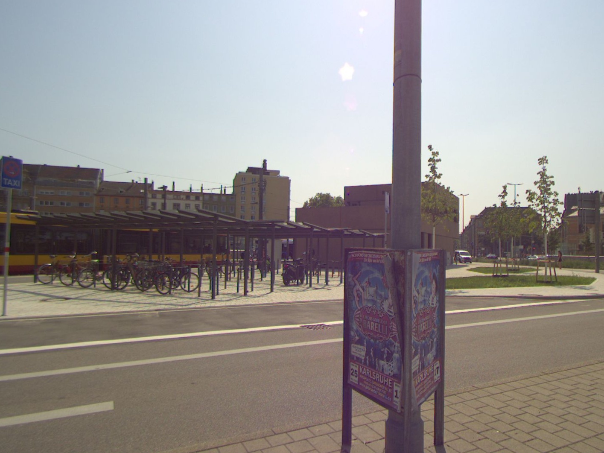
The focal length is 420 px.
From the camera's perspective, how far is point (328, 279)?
1986 cm

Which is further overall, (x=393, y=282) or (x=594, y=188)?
(x=594, y=188)

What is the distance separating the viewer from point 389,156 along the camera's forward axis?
8.74 feet

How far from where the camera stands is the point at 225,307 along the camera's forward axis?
10.3 metres

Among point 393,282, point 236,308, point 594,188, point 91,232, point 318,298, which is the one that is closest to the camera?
point 393,282

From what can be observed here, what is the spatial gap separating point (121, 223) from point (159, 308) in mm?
8087

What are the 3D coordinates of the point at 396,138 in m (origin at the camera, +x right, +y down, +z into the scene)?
(0.59, -0.53, 2.59)

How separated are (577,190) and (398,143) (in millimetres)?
35793

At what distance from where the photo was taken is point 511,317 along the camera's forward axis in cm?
847

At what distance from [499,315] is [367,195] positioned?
106 feet

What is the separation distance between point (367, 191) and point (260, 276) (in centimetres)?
2200

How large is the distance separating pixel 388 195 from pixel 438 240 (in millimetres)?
39197

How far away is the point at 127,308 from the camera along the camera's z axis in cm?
1008

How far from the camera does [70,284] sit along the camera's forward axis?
16.3 m

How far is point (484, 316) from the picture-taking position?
870 cm

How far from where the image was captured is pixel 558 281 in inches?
692

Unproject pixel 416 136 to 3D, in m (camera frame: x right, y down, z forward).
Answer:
(0.70, -0.53, 2.51)

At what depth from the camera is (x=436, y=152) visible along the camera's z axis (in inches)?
703

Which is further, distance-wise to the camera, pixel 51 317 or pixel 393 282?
pixel 51 317

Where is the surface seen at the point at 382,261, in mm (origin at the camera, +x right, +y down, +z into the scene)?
(457, 186, 2338)

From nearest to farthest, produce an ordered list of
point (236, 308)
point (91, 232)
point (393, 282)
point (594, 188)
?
point (393, 282)
point (236, 308)
point (91, 232)
point (594, 188)

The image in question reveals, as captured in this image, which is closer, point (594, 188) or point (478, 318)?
point (478, 318)

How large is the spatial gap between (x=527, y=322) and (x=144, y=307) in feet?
27.7
